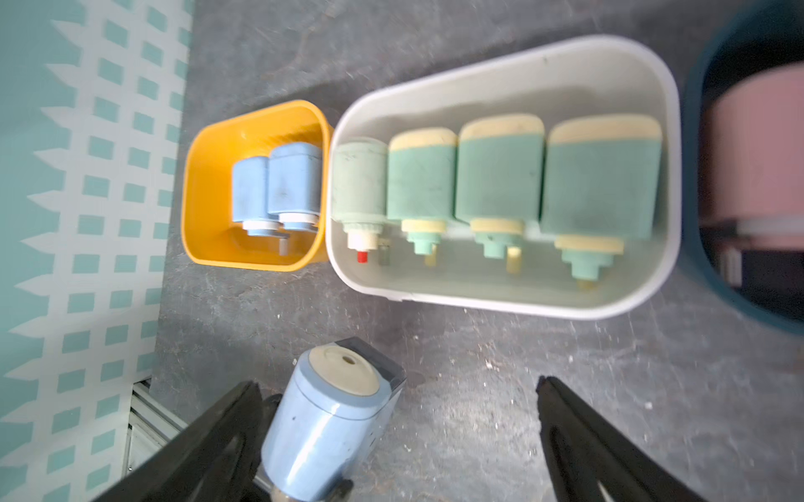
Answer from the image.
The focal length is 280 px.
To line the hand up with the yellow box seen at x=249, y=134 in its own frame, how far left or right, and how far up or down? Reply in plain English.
In the gripper's frame, pointing the fingers straight at the yellow box seen at x=249, y=134 calls for a shift of 18.9cm left and 4.4cm up.
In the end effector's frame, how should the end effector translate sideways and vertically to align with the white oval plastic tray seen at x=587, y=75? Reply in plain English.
To line the gripper up with the white oval plastic tray seen at x=587, y=75 in its own frame, it should move 12.9cm right and 9.8cm up.
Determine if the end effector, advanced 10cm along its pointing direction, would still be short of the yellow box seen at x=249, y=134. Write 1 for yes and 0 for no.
1
